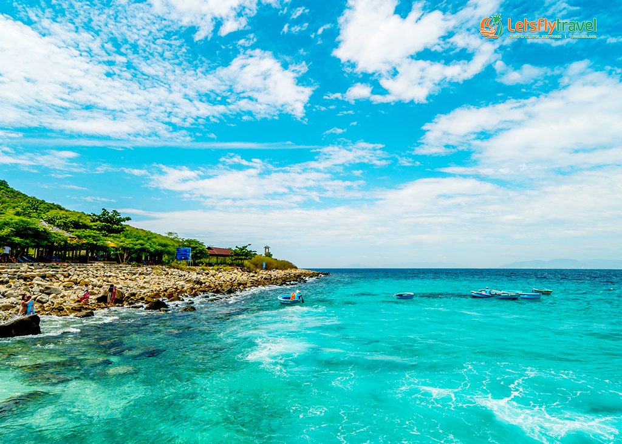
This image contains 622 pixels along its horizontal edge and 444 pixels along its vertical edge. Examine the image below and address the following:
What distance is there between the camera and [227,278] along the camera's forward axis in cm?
5800

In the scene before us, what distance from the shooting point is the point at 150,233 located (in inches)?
2783

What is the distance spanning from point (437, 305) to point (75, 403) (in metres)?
36.6

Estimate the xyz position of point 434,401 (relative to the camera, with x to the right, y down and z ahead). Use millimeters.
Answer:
(4746, 6903, 11500)

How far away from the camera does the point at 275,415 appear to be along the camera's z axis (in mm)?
10281

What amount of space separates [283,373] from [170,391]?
16.0ft

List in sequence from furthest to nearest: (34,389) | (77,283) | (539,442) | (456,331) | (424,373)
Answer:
(77,283) > (456,331) > (424,373) > (34,389) > (539,442)

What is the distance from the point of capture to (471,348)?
18641 millimetres

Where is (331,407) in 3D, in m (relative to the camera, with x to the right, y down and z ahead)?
(0.74, 6.76, 10.90)

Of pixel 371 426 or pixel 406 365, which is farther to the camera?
pixel 406 365

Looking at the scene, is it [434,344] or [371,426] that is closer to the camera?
[371,426]

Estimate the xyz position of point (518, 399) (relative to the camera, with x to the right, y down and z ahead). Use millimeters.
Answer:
(8143, 6987, 11758)

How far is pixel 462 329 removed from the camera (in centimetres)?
2397

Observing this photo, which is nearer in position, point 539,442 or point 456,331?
point 539,442

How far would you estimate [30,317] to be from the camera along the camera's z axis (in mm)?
17172

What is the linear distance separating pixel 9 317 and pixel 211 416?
19293 millimetres

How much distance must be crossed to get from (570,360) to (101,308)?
111 feet

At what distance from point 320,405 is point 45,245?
176 feet

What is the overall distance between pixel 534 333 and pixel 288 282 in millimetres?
55505

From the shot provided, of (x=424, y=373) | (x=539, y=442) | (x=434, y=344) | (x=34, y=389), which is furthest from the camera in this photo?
(x=434, y=344)

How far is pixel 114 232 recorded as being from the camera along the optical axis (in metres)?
64.2

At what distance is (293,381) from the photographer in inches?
516

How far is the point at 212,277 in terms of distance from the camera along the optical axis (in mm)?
56250
